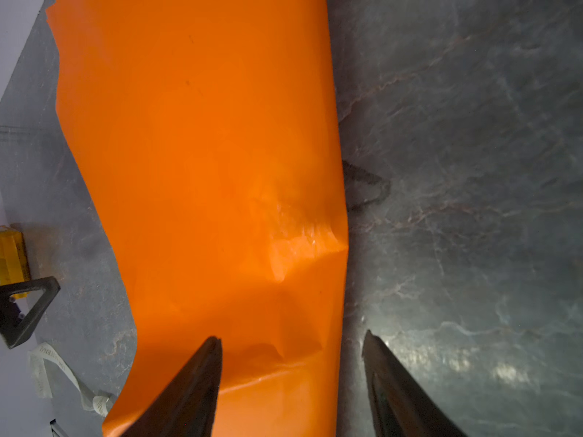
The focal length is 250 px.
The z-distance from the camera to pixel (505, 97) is ten centimetres.
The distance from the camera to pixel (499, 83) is ten centimetres.
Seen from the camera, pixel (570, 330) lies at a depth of ten centimetres.
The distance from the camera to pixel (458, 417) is twelve centimetres.
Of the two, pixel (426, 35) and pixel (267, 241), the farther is pixel (267, 241).
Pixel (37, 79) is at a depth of thirty-six centimetres.
